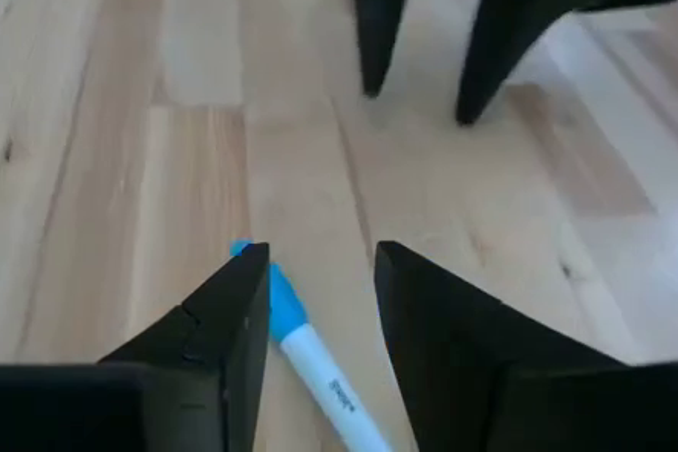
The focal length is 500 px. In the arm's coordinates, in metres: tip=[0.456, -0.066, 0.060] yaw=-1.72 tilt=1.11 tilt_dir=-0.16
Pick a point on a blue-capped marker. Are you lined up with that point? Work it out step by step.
Blue-capped marker: at (290, 328)
Spot straight below the gripper: (314, 372)
Error right in the image ≈ -0.007 m
Error up in the image ≈ 0.013 m
Image right, in the arm's axes = (cos(yaw), sin(yaw)) = (cos(-1.72), sin(-1.72)) = (-0.149, -0.989)
Image up, in the arm's axes = (-sin(yaw), cos(yaw)) = (0.989, -0.149)
Move = error right · image right + error up · image up = -0.007 · (-0.149, -0.989) + 0.013 · (0.989, -0.149) = (0.014, 0.005) m
Goal = tip + move = (0.456, -0.066) + (0.014, 0.005) = (0.470, -0.061) m
Distance to move = √(0.014² + 0.005²) = 0.015 m
Lined up (within 0.02 m)? 0.015 < 0.02, so yes
